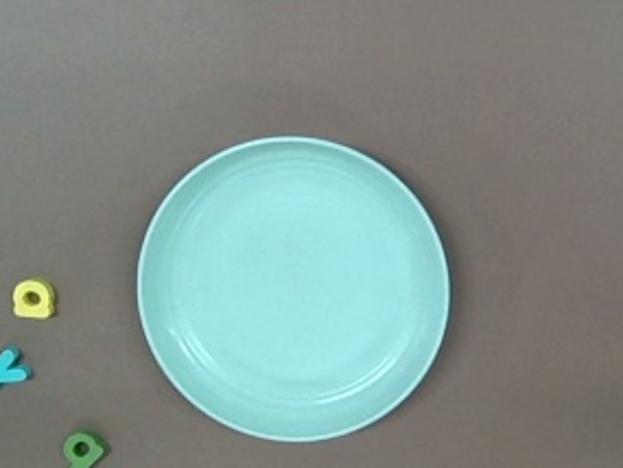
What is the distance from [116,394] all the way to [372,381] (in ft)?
0.580

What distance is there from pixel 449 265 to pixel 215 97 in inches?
7.30

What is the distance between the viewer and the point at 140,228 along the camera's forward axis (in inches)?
22.61

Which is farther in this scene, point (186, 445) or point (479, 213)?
point (186, 445)

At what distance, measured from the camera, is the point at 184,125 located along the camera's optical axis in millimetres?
559

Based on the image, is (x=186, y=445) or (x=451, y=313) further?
(x=186, y=445)

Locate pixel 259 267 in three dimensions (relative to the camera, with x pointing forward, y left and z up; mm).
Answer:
(562, 33, -22)

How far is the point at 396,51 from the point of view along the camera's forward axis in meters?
0.532

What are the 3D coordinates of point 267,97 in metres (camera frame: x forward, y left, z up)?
(0.548, 0.027, 0.087)

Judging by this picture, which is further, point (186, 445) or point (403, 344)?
point (186, 445)

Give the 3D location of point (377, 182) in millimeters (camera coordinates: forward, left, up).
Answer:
(531, -42, 32)

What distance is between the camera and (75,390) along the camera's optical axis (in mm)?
600

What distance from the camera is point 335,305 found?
559mm

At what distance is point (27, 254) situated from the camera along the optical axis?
1.929 ft

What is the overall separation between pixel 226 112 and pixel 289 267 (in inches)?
4.25

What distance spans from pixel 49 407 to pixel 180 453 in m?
0.095

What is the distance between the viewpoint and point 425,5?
52.5 centimetres

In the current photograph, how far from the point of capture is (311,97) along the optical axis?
544 millimetres

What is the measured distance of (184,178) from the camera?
564 millimetres

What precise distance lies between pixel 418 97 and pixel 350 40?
56mm

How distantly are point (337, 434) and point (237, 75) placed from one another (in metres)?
0.240
